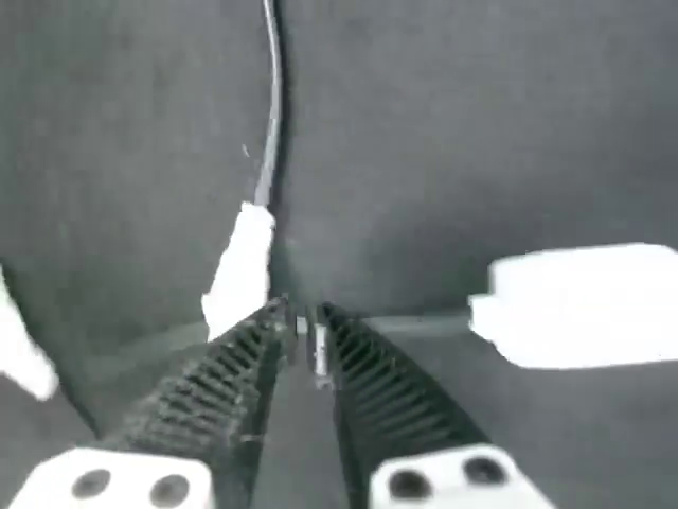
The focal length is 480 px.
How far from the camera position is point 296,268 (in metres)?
0.148

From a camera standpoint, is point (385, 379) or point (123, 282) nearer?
point (385, 379)

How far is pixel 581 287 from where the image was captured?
137 mm

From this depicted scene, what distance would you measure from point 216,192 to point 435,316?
77mm

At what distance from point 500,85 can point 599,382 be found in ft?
0.340

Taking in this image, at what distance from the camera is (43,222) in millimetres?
146

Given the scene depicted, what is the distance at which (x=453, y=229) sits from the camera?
0.463ft

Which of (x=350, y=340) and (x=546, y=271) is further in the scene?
(x=546, y=271)

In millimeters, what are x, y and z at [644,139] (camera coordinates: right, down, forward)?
(84, -29, 129)

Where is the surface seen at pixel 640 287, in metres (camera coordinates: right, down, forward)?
(0.086, 0.011, 0.136)

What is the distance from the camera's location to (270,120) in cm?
13.1

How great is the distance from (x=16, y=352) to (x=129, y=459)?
106 millimetres

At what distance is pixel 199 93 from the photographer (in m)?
0.130

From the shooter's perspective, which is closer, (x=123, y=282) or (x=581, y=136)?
(x=581, y=136)

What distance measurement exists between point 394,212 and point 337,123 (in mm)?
30

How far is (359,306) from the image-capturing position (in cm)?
15.2

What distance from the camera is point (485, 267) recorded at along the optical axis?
0.145m
